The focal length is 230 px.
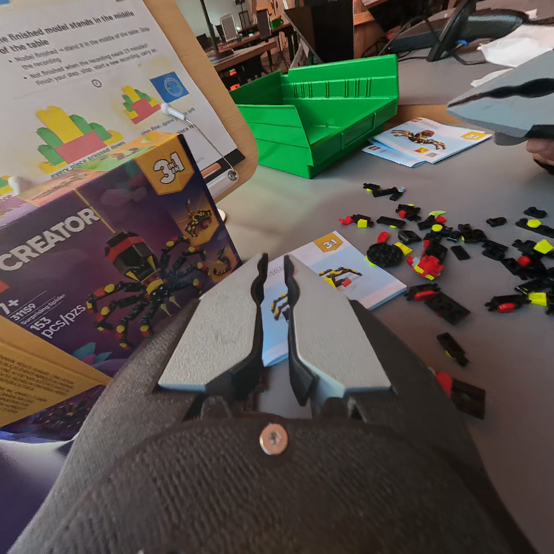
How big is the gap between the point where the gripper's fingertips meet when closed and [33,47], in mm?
258

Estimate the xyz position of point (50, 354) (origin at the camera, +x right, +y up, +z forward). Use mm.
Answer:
(-142, -48, 146)

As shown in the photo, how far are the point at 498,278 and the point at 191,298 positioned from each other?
260 mm

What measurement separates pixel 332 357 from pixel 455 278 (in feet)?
0.598

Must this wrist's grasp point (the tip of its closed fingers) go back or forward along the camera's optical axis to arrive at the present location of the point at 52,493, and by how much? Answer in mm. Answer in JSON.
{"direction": "back", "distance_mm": 106}

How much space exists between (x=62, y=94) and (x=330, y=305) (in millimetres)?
279

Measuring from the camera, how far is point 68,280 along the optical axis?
0.139m

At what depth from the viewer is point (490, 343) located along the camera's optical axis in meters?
0.157

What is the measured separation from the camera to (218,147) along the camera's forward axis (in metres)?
0.272

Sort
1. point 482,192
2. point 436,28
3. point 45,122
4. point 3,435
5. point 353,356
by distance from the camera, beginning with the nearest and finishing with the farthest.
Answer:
point 353,356, point 3,435, point 45,122, point 482,192, point 436,28

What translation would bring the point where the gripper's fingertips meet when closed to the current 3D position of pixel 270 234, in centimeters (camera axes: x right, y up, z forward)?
(-0.8, 3.8, 14.1)

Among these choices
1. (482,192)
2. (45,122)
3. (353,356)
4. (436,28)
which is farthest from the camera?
(436,28)

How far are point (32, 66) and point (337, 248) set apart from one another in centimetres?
30.0

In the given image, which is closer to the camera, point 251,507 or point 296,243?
point 251,507

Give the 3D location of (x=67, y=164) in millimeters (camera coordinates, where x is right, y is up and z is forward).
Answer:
(-177, 96, 197)

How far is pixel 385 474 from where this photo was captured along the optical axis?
1.77 inches

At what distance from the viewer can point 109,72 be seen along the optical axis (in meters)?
0.213

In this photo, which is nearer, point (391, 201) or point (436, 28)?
point (391, 201)

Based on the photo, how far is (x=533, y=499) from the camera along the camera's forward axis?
0.360 feet

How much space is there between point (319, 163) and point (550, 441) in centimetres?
33.8

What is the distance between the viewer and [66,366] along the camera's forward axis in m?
0.155

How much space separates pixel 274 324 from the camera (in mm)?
200

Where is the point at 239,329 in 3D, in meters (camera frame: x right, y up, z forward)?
(-0.013, -0.018, 0.081)

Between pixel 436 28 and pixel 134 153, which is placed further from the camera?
pixel 436 28

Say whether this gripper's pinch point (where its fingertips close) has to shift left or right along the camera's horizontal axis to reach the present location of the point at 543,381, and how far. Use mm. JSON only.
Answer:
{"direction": "right", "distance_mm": 158}

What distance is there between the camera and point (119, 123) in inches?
8.57

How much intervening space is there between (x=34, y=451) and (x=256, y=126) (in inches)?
17.58
